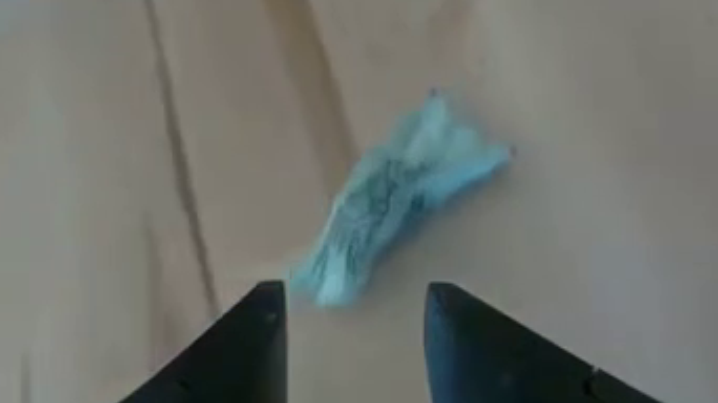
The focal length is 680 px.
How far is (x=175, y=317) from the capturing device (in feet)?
0.531

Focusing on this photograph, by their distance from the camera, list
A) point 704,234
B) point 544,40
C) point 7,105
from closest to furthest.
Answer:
point 704,234
point 544,40
point 7,105

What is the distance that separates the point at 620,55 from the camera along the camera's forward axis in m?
0.155

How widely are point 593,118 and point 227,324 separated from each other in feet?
0.325

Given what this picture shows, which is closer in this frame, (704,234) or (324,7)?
(704,234)

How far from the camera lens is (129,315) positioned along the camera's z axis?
6.49 inches

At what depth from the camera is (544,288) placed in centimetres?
14.4

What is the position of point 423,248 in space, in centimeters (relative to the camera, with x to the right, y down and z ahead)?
(1.4, 1.0, 15.2)

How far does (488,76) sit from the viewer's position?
0.528 ft

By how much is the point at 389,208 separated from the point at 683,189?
59mm

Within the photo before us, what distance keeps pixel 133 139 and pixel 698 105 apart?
0.136 m

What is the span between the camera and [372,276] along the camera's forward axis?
153 millimetres

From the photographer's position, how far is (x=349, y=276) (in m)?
0.145

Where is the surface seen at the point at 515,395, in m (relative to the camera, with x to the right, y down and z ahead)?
(0.016, 0.020, 0.073)

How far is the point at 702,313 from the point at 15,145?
0.179 m

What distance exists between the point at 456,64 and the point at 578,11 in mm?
29

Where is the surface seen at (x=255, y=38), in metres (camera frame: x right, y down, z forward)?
(-0.028, -0.044, 0.181)

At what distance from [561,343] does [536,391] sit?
0.072m

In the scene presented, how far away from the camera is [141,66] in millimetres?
188

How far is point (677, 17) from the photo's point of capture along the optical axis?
6.07 inches

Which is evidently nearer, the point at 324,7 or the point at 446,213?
the point at 446,213

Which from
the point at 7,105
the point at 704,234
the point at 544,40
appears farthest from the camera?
the point at 7,105

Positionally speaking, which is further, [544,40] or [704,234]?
[544,40]
